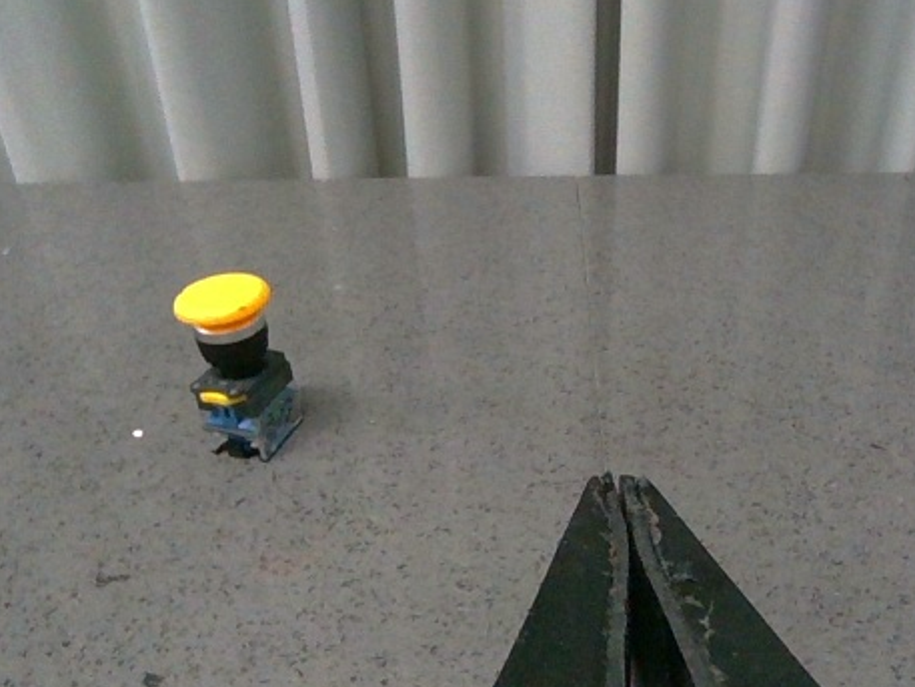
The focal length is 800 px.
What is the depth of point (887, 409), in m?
0.378
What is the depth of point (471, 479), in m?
0.341
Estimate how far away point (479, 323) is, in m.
0.455
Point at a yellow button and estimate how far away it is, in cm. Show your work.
Pixel: (225, 301)
Edge pixels: (175, 301), (267, 301)
Apparent size = 267 - 175 = 92 px
Actual size ≈ 3.8 cm
Depth = focal length * actual size / apparent size = 800 * 3.8 / 92 = 33.0 cm
